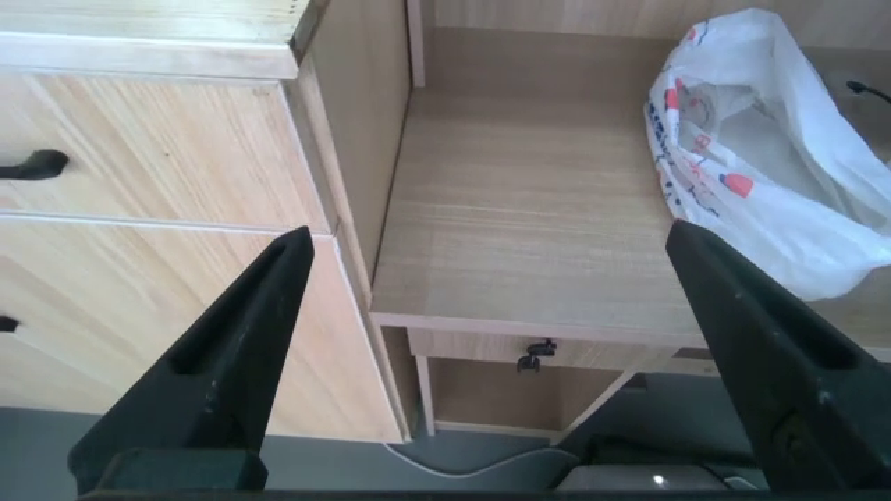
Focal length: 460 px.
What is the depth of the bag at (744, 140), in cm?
48.3
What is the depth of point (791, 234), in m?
0.39
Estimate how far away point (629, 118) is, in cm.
57.1
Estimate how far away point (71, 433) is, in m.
1.04
